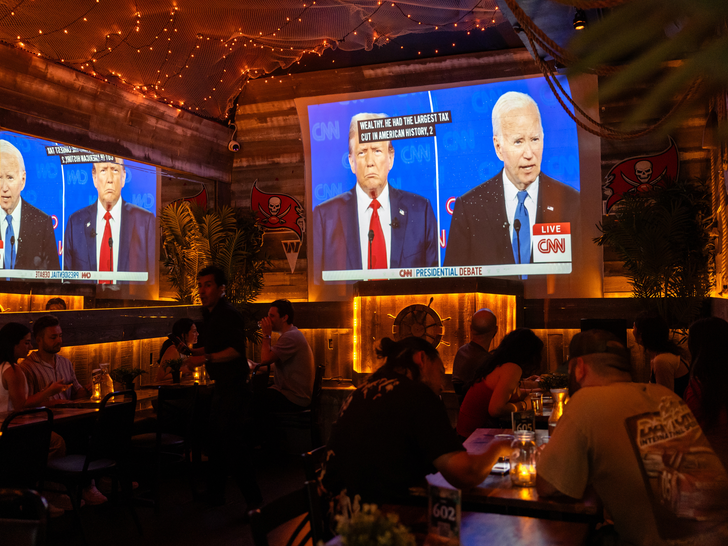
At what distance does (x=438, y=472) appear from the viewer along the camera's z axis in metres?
2.64

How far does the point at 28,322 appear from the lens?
5503mm

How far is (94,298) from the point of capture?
7.46m

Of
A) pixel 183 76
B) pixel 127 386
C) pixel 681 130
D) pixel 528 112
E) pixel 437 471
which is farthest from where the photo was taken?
pixel 528 112

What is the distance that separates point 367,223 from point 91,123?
3.67 metres

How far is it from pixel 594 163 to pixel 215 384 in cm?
538

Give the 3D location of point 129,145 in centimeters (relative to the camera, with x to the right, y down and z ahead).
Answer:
(-281, -153, 763)

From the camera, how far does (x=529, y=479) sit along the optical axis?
248cm

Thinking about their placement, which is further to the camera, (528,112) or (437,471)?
(528,112)

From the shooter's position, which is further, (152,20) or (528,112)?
(528,112)

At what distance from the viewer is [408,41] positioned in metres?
7.89

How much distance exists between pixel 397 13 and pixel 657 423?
15.1ft

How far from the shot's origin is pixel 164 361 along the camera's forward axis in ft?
19.5

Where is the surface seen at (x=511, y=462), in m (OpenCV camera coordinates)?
(0.59, 0.76, 2.60)

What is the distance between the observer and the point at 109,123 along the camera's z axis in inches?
284

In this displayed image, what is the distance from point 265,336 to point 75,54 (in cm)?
316

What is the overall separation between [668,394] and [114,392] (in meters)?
3.37

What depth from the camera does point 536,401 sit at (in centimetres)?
413

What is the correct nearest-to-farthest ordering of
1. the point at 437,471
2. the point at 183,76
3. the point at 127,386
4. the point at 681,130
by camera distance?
the point at 681,130, the point at 437,471, the point at 127,386, the point at 183,76

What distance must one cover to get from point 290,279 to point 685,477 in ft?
24.9

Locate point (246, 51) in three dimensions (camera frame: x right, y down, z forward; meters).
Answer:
(-1.19, -2.25, 6.49)

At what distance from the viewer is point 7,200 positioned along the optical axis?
622 centimetres

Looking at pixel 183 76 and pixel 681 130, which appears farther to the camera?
pixel 183 76
